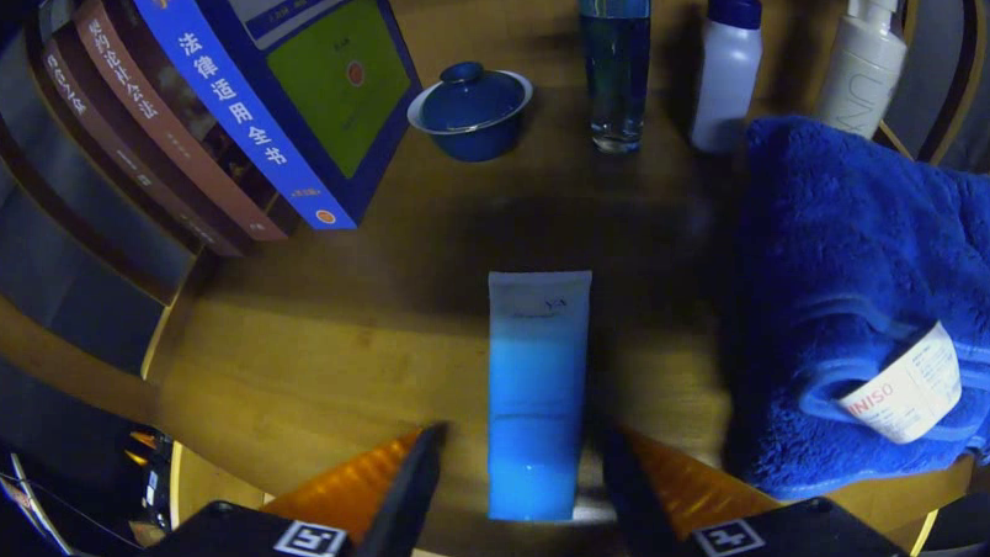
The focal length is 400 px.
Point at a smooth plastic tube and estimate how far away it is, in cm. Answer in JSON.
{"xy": [535, 388], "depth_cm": 13.6}
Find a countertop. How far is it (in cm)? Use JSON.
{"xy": [318, 354], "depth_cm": 18.9}
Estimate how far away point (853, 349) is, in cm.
8.0
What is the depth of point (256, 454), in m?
0.159
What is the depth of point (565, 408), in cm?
13.3
